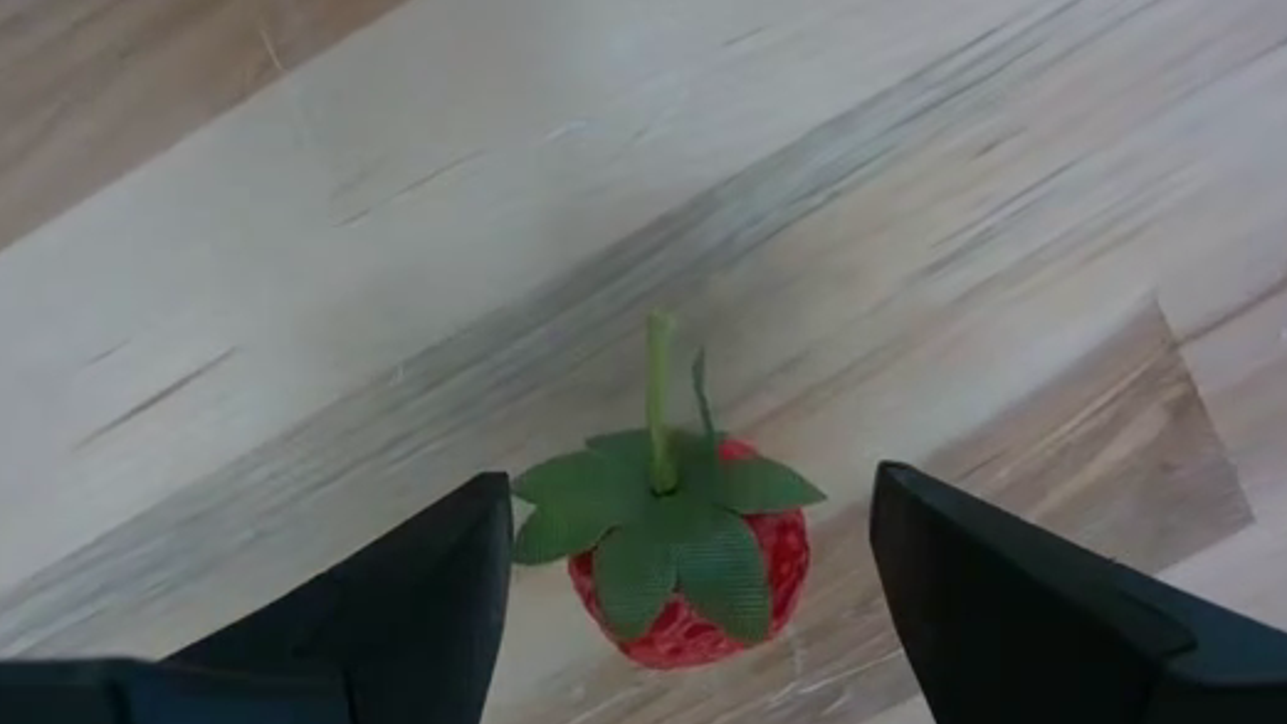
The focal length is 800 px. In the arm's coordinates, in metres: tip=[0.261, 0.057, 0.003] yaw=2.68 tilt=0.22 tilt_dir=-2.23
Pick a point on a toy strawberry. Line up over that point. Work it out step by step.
Toy strawberry: pixel (675, 567)
Spot straight below the gripper: (686, 503)
Offset right in the image ≈ -0.003 m
Offset up in the image ≈ -0.006 m
Image right, in the arm's axes = (cos(yaw), sin(yaw)) = (cos(2.68), sin(2.68)) = (-0.895, 0.445)
Image up, in the arm's axes = (-sin(yaw), cos(yaw)) = (-0.445, -0.895)
Move = offset right * image right + offset up * image up = -0.003 * (-0.895, 0.445) + (-0.006) * (-0.445, -0.895) = (0.005, 0.004) m
Goal = tip + move = (0.261, 0.057) + (0.005, 0.004) = (0.266, 0.061) m
Distance to move = sqrt(0.005^2 + 0.004^2) = 0.006 m
Lined up already (within 0.02 m)? 0.006 < 0.02, so yes
